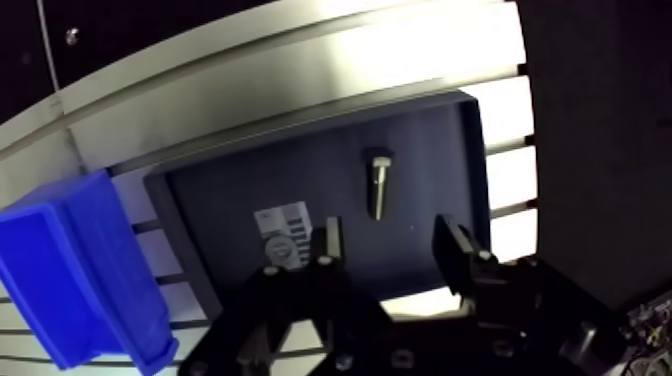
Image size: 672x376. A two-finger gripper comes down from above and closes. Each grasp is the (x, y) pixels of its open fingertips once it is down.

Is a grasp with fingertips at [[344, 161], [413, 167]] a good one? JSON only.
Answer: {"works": true}

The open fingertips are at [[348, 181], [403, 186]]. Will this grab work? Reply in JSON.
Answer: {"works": true}

